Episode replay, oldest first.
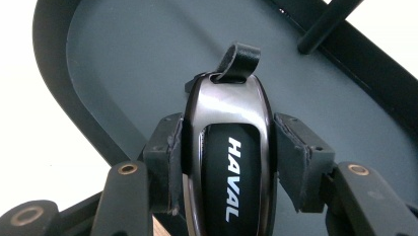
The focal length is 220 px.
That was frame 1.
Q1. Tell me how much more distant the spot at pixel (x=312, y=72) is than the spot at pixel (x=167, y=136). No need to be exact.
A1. roughly 7 cm

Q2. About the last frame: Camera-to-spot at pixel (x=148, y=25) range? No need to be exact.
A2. roughly 16 cm

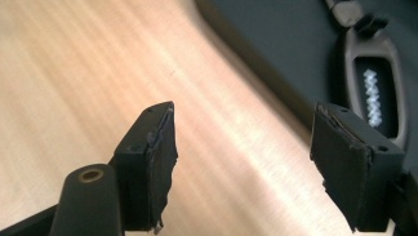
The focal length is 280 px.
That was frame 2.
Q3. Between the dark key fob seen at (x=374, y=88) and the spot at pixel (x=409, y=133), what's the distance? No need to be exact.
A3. roughly 3 cm

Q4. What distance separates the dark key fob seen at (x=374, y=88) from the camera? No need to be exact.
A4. roughly 17 cm

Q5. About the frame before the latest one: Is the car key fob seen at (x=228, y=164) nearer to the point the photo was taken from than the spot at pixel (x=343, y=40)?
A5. yep

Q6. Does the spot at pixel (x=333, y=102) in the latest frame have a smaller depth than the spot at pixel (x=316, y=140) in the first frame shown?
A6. nope

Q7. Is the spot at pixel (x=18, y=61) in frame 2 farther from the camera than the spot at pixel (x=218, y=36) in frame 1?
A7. yep

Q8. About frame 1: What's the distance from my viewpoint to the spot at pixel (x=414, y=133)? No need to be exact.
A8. roughly 14 cm

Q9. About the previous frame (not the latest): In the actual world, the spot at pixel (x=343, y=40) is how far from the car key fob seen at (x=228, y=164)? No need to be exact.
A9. roughly 11 cm

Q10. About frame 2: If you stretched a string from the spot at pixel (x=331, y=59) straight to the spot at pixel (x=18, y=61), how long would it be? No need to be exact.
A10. roughly 22 cm

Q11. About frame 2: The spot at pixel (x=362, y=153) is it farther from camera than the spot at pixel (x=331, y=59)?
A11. nope

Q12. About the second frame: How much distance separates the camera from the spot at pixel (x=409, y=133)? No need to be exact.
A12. roughly 16 cm

